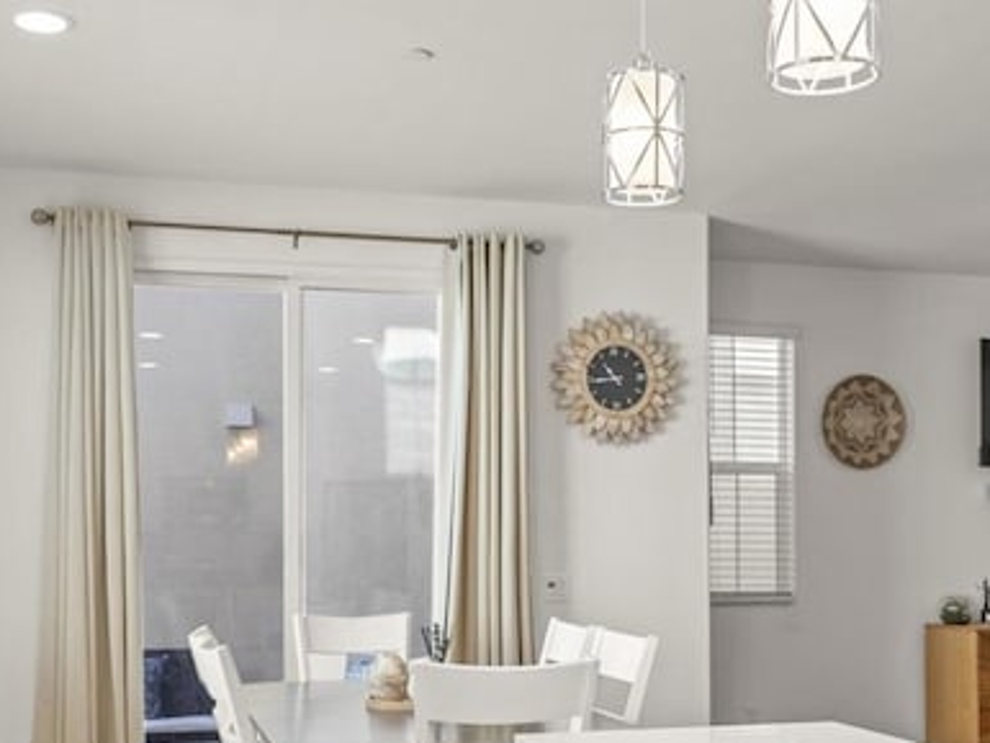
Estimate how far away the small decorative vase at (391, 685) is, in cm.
371.7
